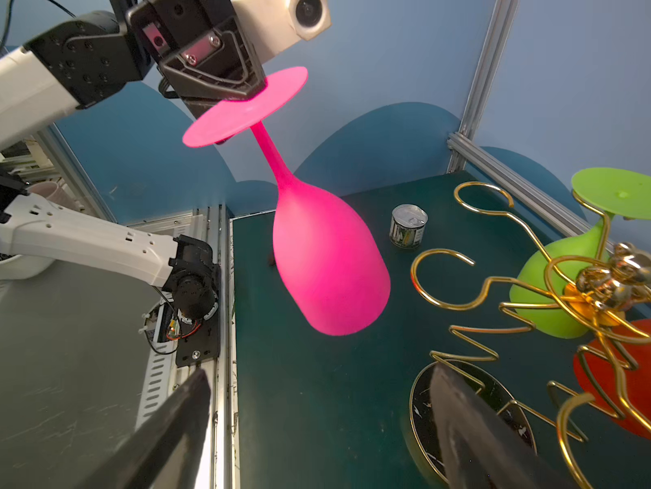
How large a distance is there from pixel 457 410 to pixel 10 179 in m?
0.50

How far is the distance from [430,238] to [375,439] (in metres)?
0.40

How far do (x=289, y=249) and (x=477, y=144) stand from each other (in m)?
0.77

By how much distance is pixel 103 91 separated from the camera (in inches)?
9.44

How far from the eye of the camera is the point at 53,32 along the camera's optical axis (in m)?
0.21

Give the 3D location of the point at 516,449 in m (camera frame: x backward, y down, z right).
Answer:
(-0.067, 0.042, 0.042)

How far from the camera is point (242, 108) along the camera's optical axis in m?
0.15

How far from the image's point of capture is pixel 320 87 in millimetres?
627

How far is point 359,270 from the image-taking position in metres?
0.20

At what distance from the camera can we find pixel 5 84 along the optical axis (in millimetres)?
226

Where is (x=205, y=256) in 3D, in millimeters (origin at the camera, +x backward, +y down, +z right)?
(-458, 18, -204)

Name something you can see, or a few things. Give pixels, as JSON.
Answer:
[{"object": "pink glass", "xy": [327, 271]}]

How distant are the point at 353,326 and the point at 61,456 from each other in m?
0.48

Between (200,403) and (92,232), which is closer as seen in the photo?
(200,403)

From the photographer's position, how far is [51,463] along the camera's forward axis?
1.267ft

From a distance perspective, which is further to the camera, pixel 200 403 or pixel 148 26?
pixel 148 26

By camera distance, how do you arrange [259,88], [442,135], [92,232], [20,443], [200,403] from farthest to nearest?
1. [442,135]
2. [20,443]
3. [92,232]
4. [259,88]
5. [200,403]

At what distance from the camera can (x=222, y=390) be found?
44.4 centimetres
